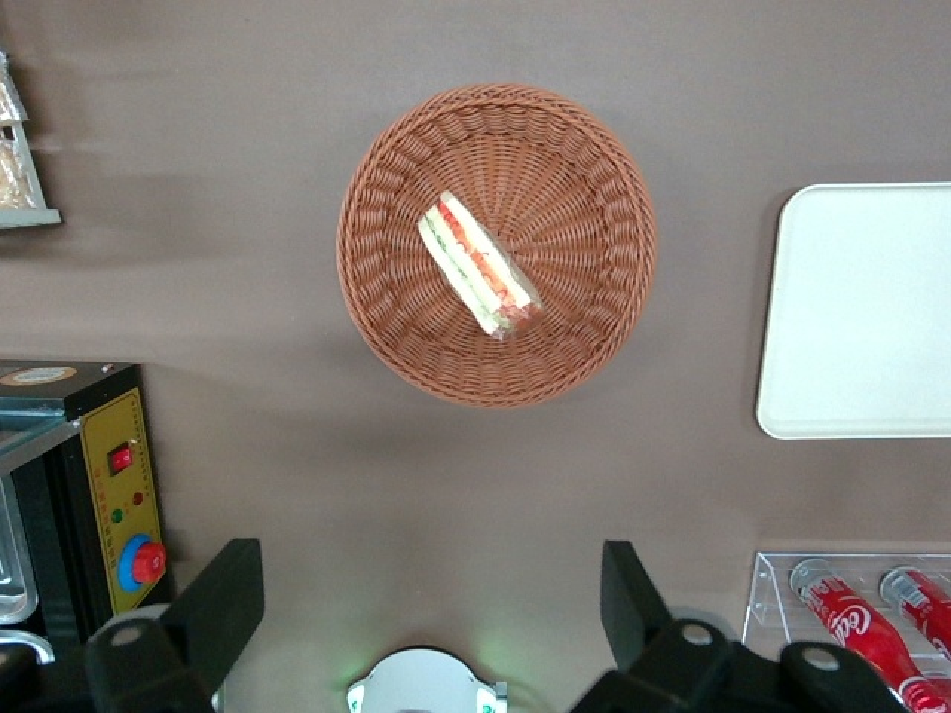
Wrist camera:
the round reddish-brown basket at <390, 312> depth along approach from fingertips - 42.4 centimeters
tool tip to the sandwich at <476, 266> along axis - 34.6 centimeters
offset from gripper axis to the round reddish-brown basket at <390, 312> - left: 7.5 centimeters / up: 3.4 centimeters
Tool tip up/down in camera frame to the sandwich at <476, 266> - up
